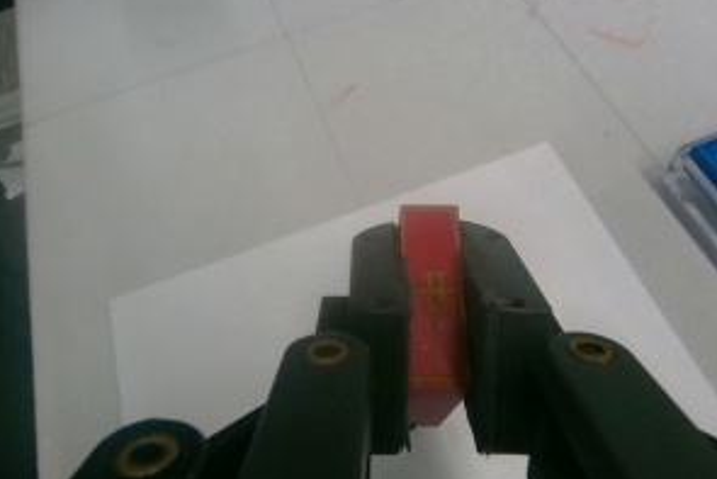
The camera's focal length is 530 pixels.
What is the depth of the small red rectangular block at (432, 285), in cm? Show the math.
Actual size ~ 4.0 cm
Opposite edges: (428, 206), (441, 422)
Size in the image = sqrt((441 - 428)**2 + (422 - 206)**2) = 216 px
Depth = focal length * actual size / size in the image = 530 * 4.0 / 216 = 9.8 cm
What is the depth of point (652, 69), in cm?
18.4
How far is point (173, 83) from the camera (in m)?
0.202
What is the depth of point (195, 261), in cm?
16.6
